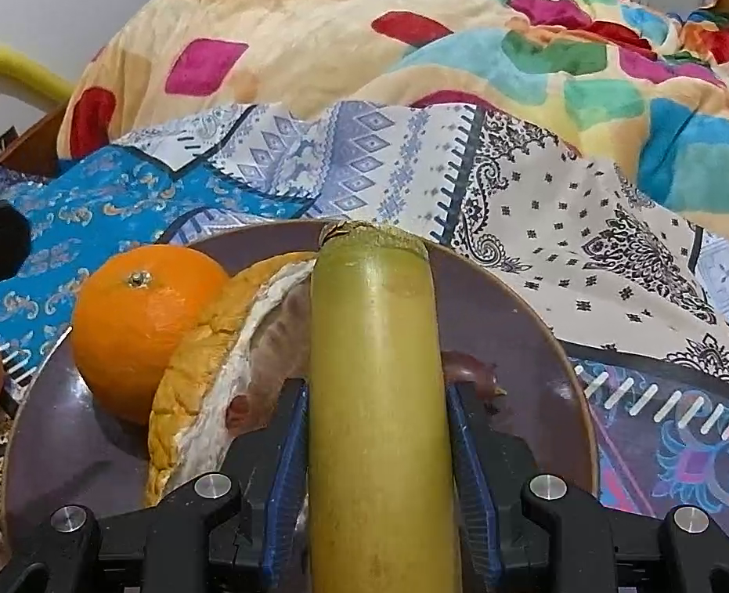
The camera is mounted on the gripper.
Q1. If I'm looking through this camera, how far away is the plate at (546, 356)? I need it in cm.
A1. About 15.2 centimeters.

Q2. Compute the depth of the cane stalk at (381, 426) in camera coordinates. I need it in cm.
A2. Maybe 9.7 centimeters.

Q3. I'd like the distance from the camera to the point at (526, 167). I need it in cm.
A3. It's roughly 30.1 centimeters from the lens.

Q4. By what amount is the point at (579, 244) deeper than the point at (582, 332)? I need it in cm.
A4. The point at (579, 244) is farther by 9.9 centimeters.

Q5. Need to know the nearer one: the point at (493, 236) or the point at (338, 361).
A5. The nearer one is the point at (338, 361).

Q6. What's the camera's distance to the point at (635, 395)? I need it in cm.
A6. Looks like 15.1 centimeters.

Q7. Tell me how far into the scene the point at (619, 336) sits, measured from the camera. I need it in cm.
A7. It's 16.8 centimeters away.

